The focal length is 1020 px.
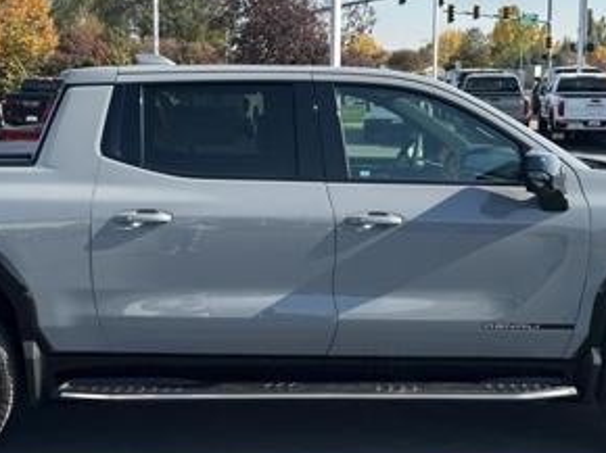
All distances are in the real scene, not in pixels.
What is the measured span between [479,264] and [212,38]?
75.3 metres

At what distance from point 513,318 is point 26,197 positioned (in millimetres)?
2236

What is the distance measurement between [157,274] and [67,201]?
1.67 feet

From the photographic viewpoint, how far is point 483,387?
4668 millimetres

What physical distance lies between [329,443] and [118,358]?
1.21 m

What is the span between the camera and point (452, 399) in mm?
4612

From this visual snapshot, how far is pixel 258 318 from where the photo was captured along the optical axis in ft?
14.8

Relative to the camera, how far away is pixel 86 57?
61711mm

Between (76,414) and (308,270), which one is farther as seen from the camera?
(76,414)

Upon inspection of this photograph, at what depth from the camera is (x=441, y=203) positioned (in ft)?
15.1

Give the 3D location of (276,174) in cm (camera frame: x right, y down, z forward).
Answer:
(-12, -24, 458)

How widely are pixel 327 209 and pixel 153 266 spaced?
0.80 m

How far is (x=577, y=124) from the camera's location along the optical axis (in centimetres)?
2485

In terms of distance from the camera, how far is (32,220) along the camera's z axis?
14.3 ft

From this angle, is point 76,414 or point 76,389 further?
point 76,414

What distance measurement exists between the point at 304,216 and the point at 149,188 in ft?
2.28

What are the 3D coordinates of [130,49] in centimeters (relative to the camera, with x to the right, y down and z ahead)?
(-1284, -1323, 7454)

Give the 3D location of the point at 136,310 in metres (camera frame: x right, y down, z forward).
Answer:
(-0.74, 0.37, 4.48)

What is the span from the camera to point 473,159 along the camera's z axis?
186 inches

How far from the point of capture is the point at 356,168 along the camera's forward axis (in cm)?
464
